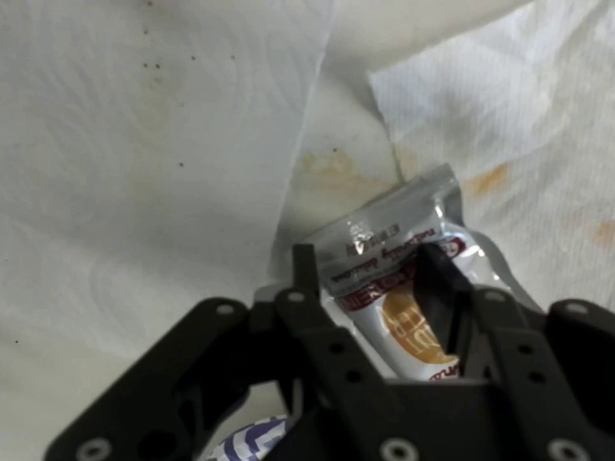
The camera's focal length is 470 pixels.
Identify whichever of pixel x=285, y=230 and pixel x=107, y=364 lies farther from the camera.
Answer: Pixel x=107, y=364.
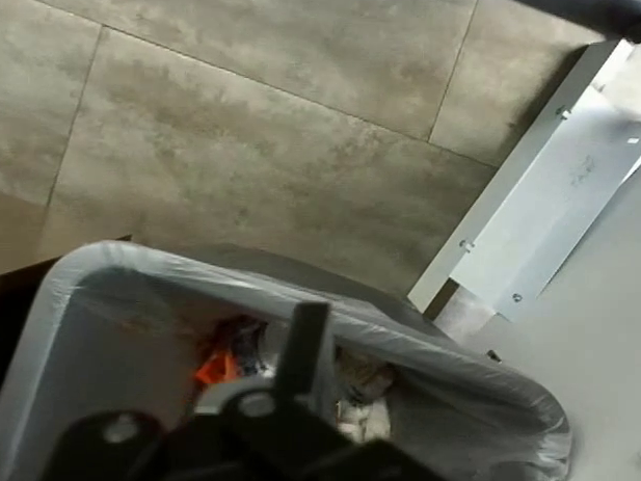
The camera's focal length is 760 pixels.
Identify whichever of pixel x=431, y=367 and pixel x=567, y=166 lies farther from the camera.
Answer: Pixel x=567, y=166.
